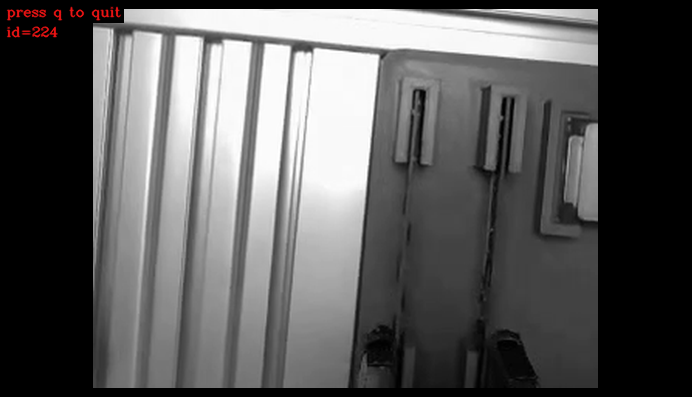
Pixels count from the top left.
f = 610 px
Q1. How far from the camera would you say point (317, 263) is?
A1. Roughly 27.5 cm.

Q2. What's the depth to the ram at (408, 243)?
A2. It's about 26.4 cm away.

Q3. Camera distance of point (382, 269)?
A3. About 27.0 cm.

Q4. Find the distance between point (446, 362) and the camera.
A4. I'd say 27.0 cm.

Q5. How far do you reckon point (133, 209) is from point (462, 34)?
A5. roughly 16.5 cm

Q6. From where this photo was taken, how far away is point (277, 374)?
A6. About 28.3 cm.

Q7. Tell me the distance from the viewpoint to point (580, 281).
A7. Point (580, 281) sits about 26.4 cm away.

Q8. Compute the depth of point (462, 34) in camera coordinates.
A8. The depth is 26.5 cm.

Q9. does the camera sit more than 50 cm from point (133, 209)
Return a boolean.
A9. False

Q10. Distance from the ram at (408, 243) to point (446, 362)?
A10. Just about 5.6 cm.

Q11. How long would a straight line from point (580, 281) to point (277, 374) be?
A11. Around 14.2 cm.

